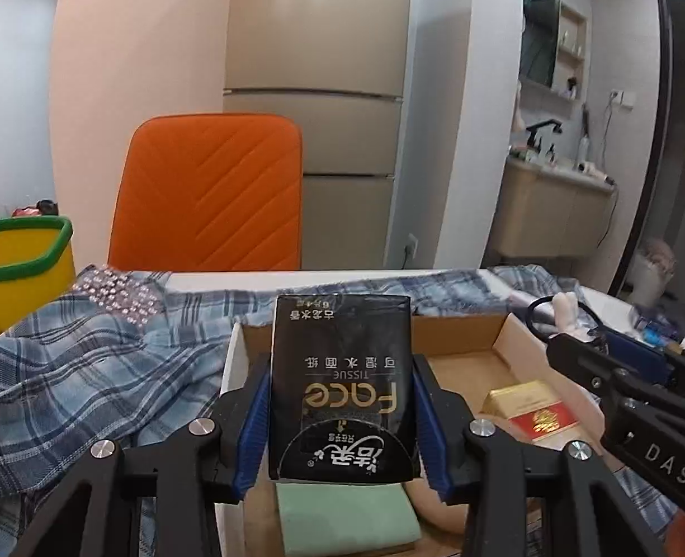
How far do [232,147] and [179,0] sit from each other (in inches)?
44.42

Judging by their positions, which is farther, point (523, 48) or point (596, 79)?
point (596, 79)

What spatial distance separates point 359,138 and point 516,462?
38.96 inches

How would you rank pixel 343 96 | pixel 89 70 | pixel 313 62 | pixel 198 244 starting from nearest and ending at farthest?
pixel 198 244, pixel 313 62, pixel 343 96, pixel 89 70

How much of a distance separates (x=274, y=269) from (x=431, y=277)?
24.5 cm

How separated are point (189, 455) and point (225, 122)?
55.5cm

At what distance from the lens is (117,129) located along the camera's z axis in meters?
1.144

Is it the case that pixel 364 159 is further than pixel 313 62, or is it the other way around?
pixel 364 159

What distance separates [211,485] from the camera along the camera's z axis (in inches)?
2.43

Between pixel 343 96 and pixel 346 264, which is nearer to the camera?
pixel 343 96

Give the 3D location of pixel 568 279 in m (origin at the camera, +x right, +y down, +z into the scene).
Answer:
(0.319, 0.003, 0.408)

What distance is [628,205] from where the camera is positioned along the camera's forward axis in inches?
54.07

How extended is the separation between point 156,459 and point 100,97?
161.6cm

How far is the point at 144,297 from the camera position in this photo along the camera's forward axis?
302mm

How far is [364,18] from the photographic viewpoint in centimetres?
76.5

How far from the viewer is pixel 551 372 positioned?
230 millimetres

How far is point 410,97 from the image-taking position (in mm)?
1391

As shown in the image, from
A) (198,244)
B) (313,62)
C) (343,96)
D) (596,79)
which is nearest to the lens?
(198,244)

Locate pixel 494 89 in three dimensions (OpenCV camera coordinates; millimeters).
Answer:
(550, -675, 1012)

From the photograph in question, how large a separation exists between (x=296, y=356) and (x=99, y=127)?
1.598 metres

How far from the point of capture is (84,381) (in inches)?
6.73

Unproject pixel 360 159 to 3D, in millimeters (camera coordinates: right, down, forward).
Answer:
(54, -351, 976)

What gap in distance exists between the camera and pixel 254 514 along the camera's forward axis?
0.151m
